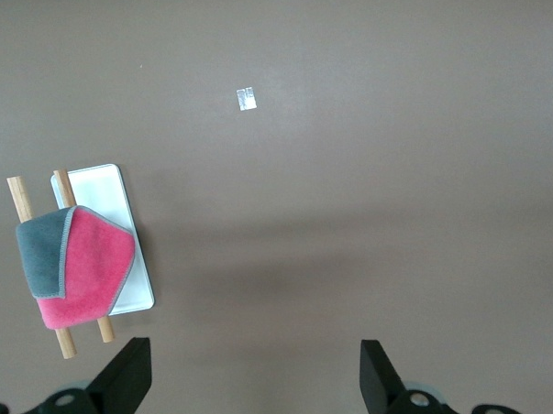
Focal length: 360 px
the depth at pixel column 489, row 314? Somewhere near 58.1 cm.
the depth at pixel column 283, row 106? Somewhere near 53.4 cm.
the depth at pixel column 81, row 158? Somewhere near 55.2 cm.
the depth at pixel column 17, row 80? Somewhere near 53.5 cm.
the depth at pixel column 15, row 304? Somewhere near 59.2 cm.
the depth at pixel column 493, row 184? Somewhere near 54.8 cm.
